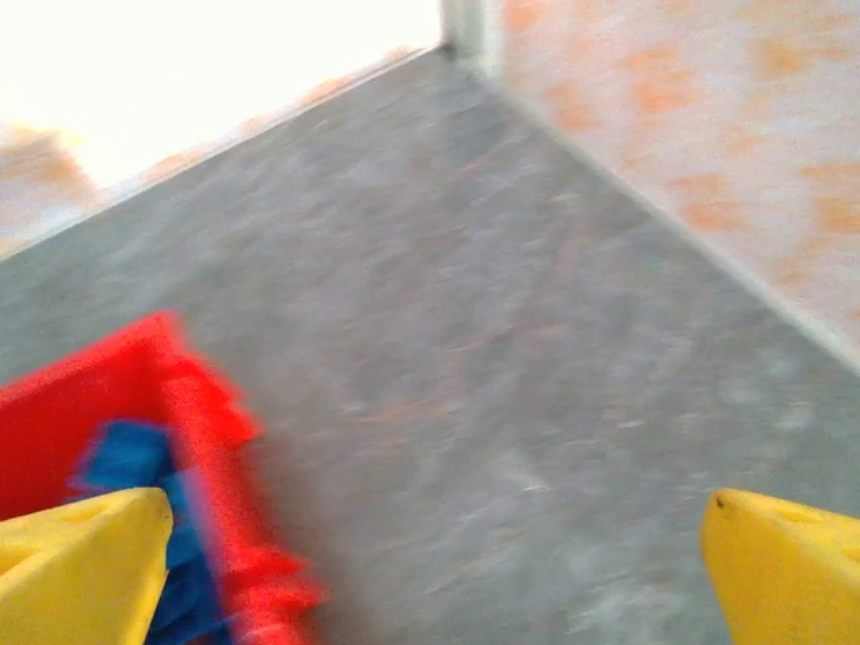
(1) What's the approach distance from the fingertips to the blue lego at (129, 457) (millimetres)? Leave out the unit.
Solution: 116
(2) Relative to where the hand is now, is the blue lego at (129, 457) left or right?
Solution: left
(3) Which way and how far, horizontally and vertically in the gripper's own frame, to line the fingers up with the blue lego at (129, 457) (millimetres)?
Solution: 139 to the left; 88 down
